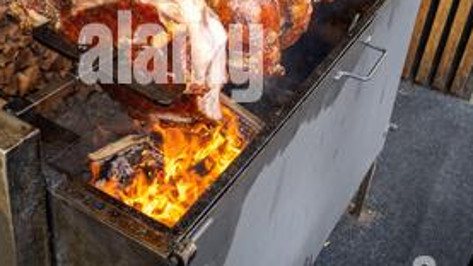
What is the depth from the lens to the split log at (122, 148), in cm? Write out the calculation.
Opposite edges: (88, 157), (149, 135)
True span parallel to the image plane ≈ 22.0 cm
Span in pixels = √((149 − 88)² + (157 − 135)²) = 65 px
Focal length ≈ 530 px
Distance from the camera = focal length × true span / span in pixels = 530 × 22.0 / 65 = 179.4 cm
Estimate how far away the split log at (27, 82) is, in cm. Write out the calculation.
Opposite edges: (29, 66), (29, 93)
True span parallel to the image plane ≈ 12.9 cm
Span in pixels = 93 − 66 = 27 px
Distance from the camera = focal length × true span / span in pixels = 530 × 12.9 / 27 = 253.2 cm
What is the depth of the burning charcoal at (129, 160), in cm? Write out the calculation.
Opposite edges: (91, 175), (158, 143)
True span parallel to the image plane ≈ 24.7 cm
Span in pixels = √((158 − 91)² + (175 − 143)²) = 74 px
Distance from the camera = focal length × true span / span in pixels = 530 × 24.7 / 74 = 176.9 cm
